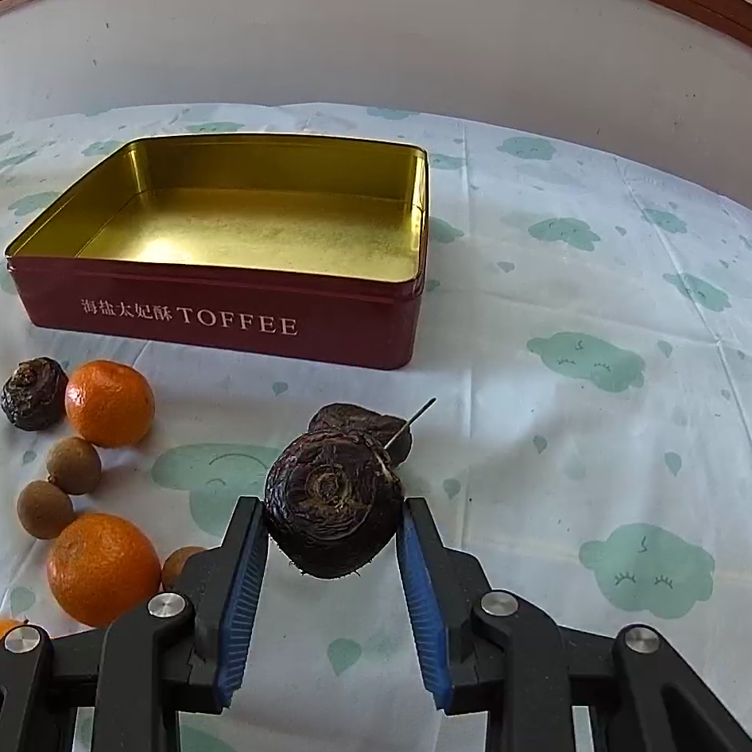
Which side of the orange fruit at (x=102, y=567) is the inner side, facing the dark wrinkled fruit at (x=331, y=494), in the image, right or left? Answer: Right.
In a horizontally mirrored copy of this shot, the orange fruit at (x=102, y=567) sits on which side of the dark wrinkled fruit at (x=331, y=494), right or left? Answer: Right.
